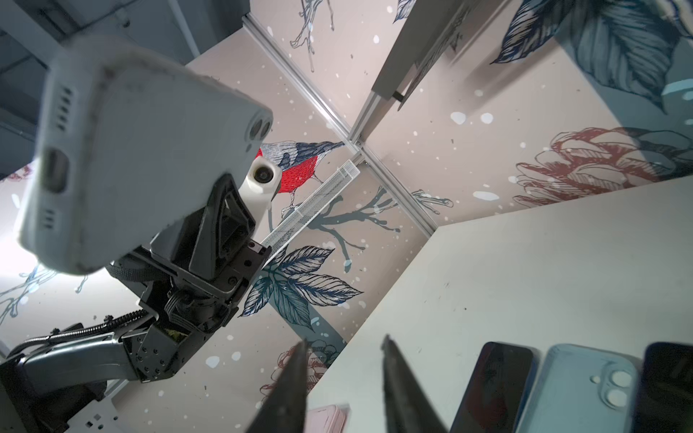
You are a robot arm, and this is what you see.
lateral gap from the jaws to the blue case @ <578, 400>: right 0.23 m
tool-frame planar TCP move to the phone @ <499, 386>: right 0.19 m and down 0.22 m
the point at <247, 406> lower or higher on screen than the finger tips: lower
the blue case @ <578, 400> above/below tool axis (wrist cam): down 0.17 m
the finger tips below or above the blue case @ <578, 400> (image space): above
